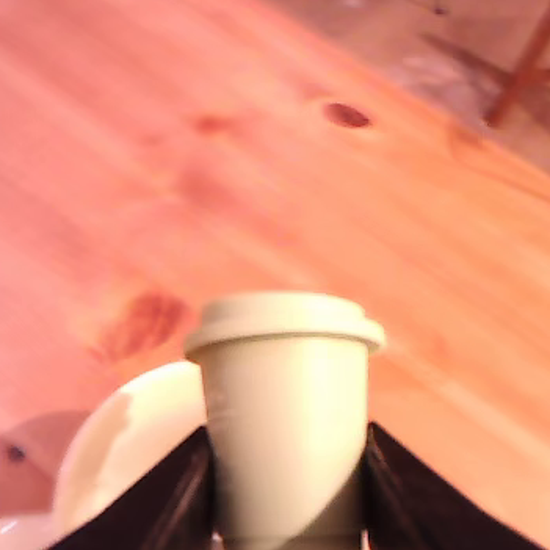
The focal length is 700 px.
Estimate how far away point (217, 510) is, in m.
0.119
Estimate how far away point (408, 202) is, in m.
0.385
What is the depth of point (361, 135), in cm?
41.0
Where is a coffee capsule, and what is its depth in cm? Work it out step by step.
Position in the image: (287, 433)
Edges: (207, 428), (367, 428)
Size in the image = 367 − 207 = 160 px
Physical size ≈ 2.7 cm
Distance = focal length × physical size ÷ size in the image = 700 × 2.7 ÷ 160 = 11.8 cm
